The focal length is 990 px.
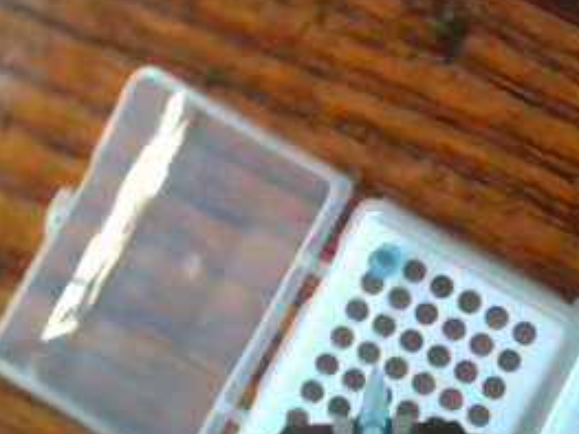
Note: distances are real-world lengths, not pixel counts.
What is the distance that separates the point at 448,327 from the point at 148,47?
0.538 ft

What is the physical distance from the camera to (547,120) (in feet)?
1.233

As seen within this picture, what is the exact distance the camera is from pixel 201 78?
0.395 m

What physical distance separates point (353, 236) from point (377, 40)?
0.090 metres

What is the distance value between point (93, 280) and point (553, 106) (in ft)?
0.631

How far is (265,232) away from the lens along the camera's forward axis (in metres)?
0.394

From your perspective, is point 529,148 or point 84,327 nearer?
point 529,148

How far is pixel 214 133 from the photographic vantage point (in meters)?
0.393

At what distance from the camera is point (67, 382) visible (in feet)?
1.328

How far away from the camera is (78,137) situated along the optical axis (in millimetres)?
405

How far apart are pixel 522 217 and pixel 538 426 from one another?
8.4cm

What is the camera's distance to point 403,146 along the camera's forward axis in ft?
1.265

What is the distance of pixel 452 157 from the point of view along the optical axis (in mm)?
383

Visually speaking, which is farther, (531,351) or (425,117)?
(425,117)

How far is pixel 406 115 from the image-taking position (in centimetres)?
38.4

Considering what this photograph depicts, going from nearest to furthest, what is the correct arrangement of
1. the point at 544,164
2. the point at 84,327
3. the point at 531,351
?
the point at 531,351 < the point at 544,164 < the point at 84,327

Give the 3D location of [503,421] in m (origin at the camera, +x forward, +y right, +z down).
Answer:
(0.332, 0.071, 0.069)

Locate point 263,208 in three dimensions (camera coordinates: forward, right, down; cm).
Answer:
(39.3, -1.0, -0.4)

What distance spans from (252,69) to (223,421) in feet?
0.440

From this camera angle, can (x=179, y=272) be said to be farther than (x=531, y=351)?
Yes

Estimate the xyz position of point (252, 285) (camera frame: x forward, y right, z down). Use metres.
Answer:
(0.396, -0.014, 0.027)

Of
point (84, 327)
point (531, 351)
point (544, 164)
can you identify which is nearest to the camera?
point (531, 351)

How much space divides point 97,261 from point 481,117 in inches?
6.30
